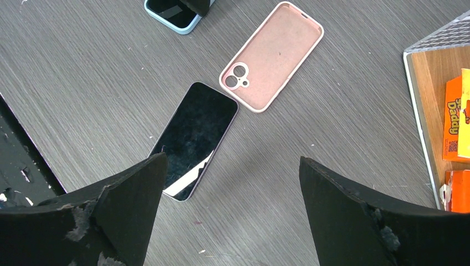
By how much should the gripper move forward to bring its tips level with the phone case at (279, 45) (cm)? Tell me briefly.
21.8 cm in the pointing direction.
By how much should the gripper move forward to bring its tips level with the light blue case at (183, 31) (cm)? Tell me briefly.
23.0 cm in the pointing direction.
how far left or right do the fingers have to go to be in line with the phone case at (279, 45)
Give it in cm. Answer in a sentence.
That's 6.1 cm to the right.
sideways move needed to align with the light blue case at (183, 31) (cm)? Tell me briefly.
Maybe 6.9 cm to the left.
